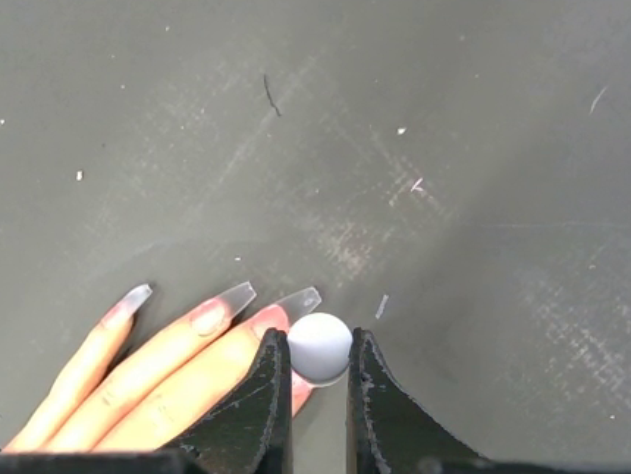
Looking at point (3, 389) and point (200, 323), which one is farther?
point (3, 389)

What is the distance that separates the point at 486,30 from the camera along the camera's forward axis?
6.37 inches

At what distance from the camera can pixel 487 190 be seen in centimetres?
16.5

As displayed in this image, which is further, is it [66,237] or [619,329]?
[66,237]

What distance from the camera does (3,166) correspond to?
21.1 cm

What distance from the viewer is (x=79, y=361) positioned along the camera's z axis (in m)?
0.195

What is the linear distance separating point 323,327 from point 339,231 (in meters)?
0.054

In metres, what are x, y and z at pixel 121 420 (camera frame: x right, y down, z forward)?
(-0.062, 0.059, 0.183)

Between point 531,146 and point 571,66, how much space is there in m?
0.023

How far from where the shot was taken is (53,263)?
0.209 m

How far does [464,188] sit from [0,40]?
6.55 inches

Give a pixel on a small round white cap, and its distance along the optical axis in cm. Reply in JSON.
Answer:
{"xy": [322, 347], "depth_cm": 12.8}

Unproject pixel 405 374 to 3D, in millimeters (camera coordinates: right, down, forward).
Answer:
(28, 43, 177)

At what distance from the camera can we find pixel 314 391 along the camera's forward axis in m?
0.186

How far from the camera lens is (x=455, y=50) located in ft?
0.540

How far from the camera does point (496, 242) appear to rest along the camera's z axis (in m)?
0.166

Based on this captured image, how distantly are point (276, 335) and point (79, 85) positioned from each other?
0.119m
